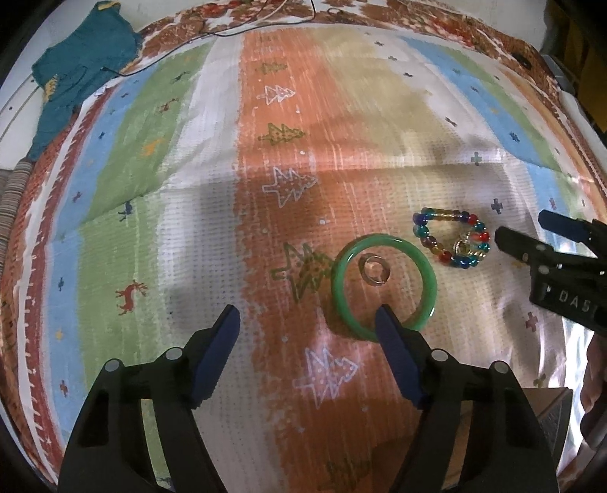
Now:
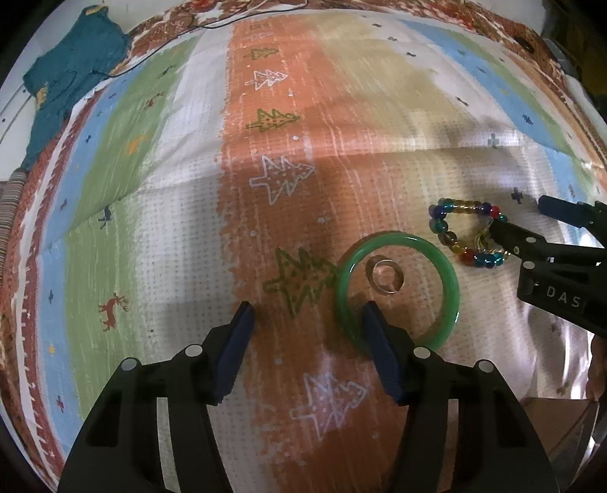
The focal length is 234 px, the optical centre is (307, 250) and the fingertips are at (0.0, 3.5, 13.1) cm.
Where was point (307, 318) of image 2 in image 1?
[309, 302]
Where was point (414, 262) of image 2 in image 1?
[398, 260]
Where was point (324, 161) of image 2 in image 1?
[326, 174]
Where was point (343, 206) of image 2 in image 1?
[340, 211]
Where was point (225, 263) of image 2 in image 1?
[239, 255]
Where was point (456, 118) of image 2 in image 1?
[443, 138]
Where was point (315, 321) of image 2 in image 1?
[315, 304]
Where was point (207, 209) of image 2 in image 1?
[225, 209]
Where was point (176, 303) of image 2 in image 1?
[194, 288]
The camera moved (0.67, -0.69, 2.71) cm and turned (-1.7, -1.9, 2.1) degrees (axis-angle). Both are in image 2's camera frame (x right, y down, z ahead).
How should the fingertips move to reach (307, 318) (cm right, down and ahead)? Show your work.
In image 1: (309, 302)
Lens distortion: small
Without the rotation = (309, 302) rotated by (1.7, 1.9, -2.1) degrees = (318, 295)
Parallax in y = 295 - 318 = -23 px
Pixels from centre = 295 - 250 = 45 px
Depth = (focal length * move down - pixels from centre * move ahead) / parallax = (234 * (-0.69) - 45 * 2.71) / (-23) = (-161.46 - 121.95) / (-23) = -283.41 / (-23) = 12.3 cm
Right of the camera = (x - centre x) * depth / focal length = (307 - 307) * 12.3 / 234 = 0.0 cm
Down from the camera = (y - centre y) * depth / focal length = (318 - 250) * 12.3 / 234 = 3.6 cm
From the fingertips = (right, down, depth) - fingertips = (0.0, 3.6, 12.3) - (0.0, 3.5, 13.1) = (0.0, 0.1, -0.8) cm
Is that point where the fingertips would close? yes
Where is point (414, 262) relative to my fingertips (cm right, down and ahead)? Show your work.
In image 1: (398, 260)
Lens distortion: too large to triangulate
Depth: about 12.4 cm
Right of the camera: about 6.1 cm
Down from the camera: about 0.7 cm
From the fingertips = (right, down, depth) - fingertips = (6.1, 0.7, 12.4) - (0.0, 3.5, 13.1) = (6.1, -2.8, -0.7) cm
Is that point where the fingertips would close? no
